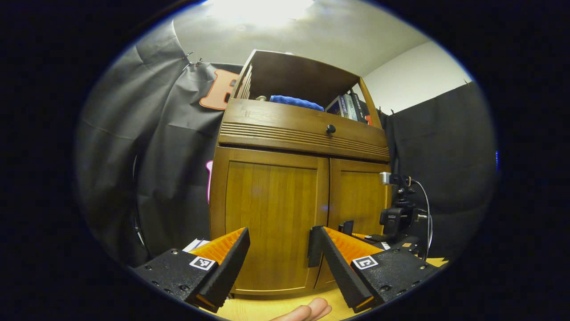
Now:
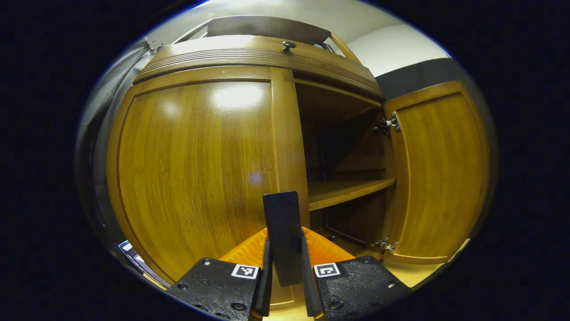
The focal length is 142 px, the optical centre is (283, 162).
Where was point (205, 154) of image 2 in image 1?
[285, 208]
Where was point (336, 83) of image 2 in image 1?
[355, 158]
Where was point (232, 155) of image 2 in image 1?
[297, 209]
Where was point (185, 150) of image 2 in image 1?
[274, 205]
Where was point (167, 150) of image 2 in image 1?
[263, 204]
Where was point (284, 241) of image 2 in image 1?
[314, 246]
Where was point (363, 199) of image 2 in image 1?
hidden
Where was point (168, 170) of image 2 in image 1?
[263, 214]
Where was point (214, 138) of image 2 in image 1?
[289, 201]
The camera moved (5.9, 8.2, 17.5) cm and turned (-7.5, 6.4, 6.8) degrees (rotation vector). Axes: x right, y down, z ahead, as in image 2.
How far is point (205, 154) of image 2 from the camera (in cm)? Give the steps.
Match in image 1: (285, 208)
Lens distortion: too large to triangulate
Estimated depth ≈ 12.8 cm
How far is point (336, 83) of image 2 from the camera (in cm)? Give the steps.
Match in image 1: (355, 158)
Lens distortion: too large to triangulate
Estimated depth ≈ 21.5 cm
